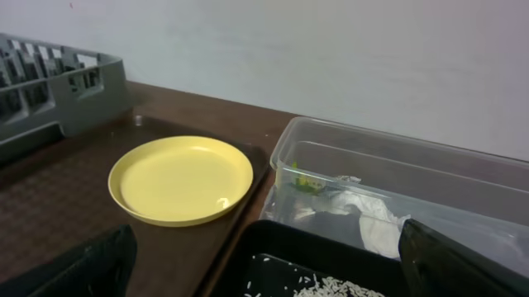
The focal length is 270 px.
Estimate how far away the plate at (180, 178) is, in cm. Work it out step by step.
True size ~ 18.4 cm
Opposite edges: (108, 181), (251, 181)
Apparent size = 251 - 108 = 143 px
Depth = focal length * true size / apparent size = 270 * 18.4 / 143 = 34.7 cm
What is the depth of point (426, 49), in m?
0.49
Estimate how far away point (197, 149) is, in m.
0.42
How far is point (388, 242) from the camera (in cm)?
28.4
